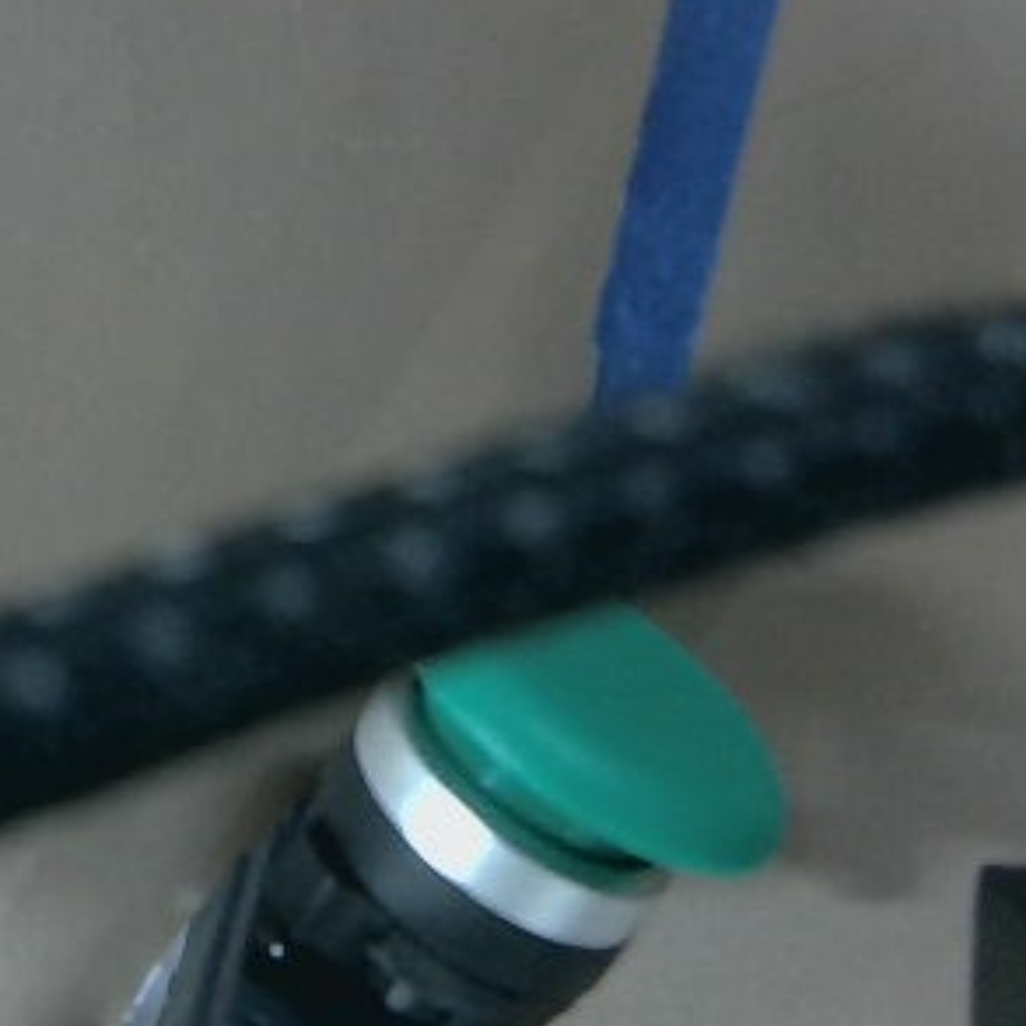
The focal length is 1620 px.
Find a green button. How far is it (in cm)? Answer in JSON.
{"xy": [590, 733], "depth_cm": 12.3}
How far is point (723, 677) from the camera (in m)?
0.16
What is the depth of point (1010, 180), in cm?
15.3
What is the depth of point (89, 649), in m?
0.16
